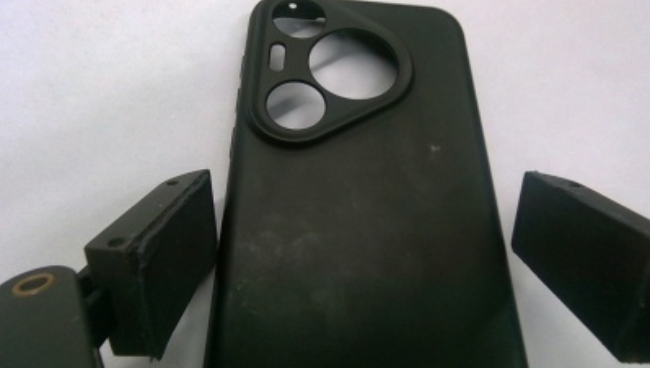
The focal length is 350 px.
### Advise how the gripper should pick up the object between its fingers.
Grip it gently by its long sides.

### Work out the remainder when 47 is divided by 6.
The remainder is 5.

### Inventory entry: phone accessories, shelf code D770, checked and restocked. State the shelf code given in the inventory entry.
D770

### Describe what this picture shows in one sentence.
A black phone case with a triangular camera cutout lies on a white surface between two dark gripper fingers.

### How far into the scene is the case at <365, 201>, counting from the camera, in centimetres? A rough figure will do. Number only.
9

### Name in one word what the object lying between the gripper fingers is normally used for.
Protection

